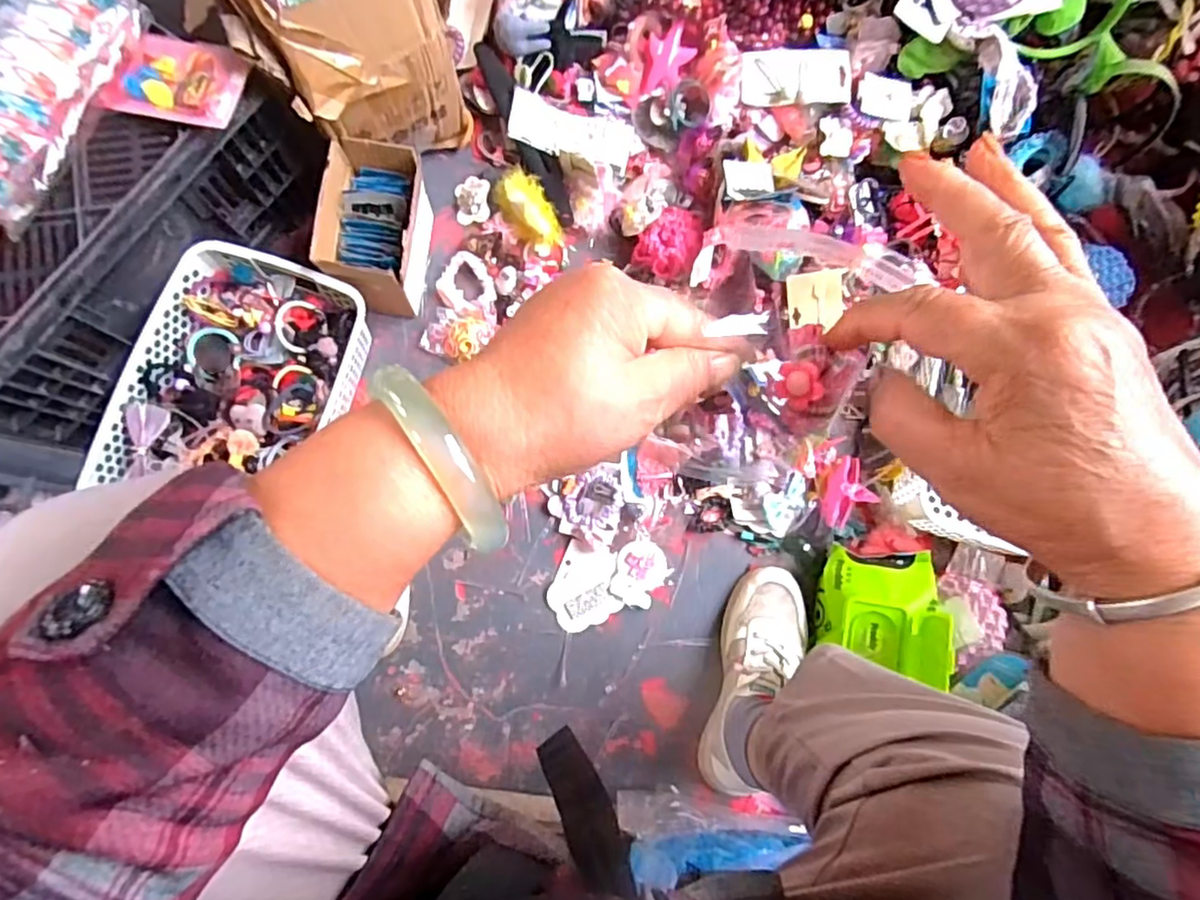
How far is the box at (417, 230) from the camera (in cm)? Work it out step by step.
Edge pixels: (371, 141), (371, 311)
Physical span: about 18.7 cm
Span in pixels = 311 - 141 = 170 px
Focal length: about 630 px
Distance from the camera = focal length * physical span / span in pixels = 630 * 18.7 / 170 = 69.3 cm
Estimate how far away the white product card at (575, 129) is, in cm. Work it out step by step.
Edge pixels: (511, 108), (644, 149)
Physical span: about 16.9 cm
Span in pixels = sqrt((644 - 511)^2 + (149 - 108)^2) = 139 px
Distance from the camera = focal length * physical span / span in pixels = 630 * 16.9 / 139 = 76.6 cm
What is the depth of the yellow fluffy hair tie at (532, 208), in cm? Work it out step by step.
Edge pixels: (508, 169), (550, 250)
Physical span: about 10.8 cm
Span in pixels = sqrt((550 - 508)^2 + (250 - 169)^2) = 91 px
Distance from the camera = focal length * physical span / span in pixels = 630 * 10.8 / 91 = 74.8 cm
